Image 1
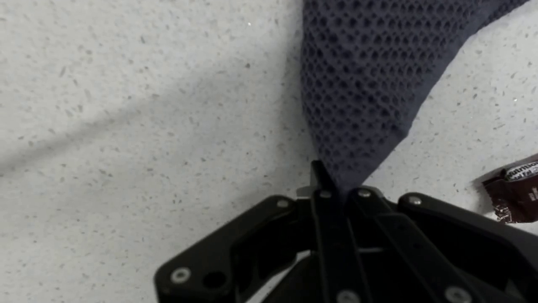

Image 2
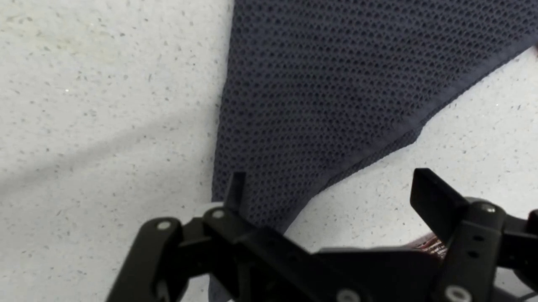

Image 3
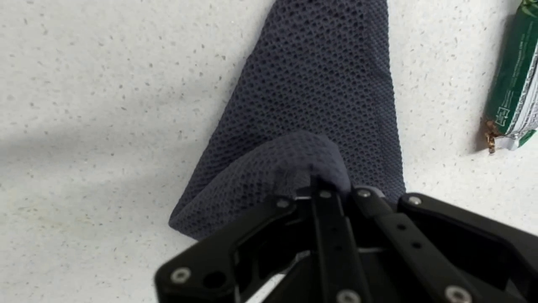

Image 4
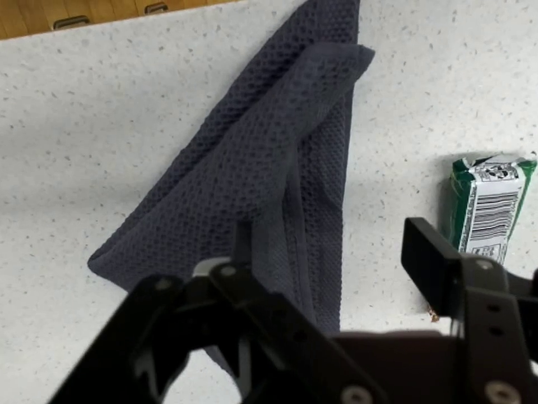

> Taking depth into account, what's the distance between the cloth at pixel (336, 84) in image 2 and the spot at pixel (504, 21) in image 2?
12.2 cm
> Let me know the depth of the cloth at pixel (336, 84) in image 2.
20.7 cm
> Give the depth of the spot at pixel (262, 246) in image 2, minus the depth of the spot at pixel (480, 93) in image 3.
-16.9 cm
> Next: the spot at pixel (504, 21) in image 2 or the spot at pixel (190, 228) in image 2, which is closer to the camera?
the spot at pixel (190, 228) in image 2
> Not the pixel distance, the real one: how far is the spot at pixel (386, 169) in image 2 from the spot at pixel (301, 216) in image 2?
8.0 cm
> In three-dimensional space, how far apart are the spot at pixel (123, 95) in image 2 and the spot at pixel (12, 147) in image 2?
8.0 cm
